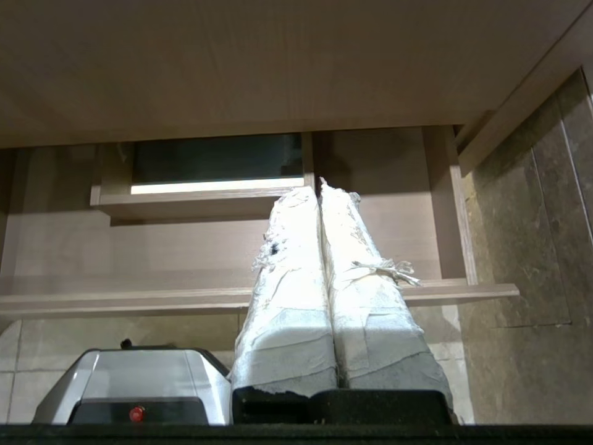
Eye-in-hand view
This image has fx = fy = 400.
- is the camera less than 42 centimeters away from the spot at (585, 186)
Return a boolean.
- False
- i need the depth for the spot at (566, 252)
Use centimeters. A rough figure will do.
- 60 centimeters.
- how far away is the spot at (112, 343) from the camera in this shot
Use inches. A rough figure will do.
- 40 inches.
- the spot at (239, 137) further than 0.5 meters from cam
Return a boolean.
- True
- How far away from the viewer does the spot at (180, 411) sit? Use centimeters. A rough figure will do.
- 74 centimeters.
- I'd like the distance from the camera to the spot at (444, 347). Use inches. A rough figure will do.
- 39 inches.
